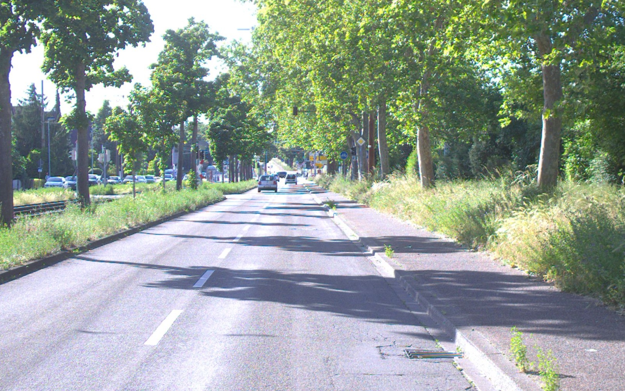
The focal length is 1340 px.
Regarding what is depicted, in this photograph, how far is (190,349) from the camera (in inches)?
457

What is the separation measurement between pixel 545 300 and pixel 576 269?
108 cm

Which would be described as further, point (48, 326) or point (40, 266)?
point (40, 266)

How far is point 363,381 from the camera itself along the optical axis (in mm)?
9865

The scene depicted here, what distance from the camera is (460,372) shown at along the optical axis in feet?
34.0

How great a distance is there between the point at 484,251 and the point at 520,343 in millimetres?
11522

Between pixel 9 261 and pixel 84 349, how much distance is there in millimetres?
8560

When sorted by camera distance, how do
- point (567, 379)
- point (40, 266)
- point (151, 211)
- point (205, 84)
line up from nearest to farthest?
point (567, 379), point (40, 266), point (151, 211), point (205, 84)

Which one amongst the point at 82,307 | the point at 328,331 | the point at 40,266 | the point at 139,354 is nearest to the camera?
the point at 139,354

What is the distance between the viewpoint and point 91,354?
1127 cm

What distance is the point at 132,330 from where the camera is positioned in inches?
506

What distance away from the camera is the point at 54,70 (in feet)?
115

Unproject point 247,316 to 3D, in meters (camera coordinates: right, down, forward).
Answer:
(-0.68, 1.27, 14.12)

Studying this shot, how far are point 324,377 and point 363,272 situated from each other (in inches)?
401

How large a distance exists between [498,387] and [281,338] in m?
3.05

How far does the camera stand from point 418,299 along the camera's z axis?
16.3 m

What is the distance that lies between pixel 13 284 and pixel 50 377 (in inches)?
321

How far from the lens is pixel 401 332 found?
12774 millimetres

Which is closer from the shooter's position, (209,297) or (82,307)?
(82,307)

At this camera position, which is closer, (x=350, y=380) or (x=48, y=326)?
(x=350, y=380)

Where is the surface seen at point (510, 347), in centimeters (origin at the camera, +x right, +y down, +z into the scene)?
(163, 124, 1096)

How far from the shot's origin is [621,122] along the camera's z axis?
40.1 meters

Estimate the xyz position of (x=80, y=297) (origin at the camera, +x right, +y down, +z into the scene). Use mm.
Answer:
(-2785, 1218, 16045)
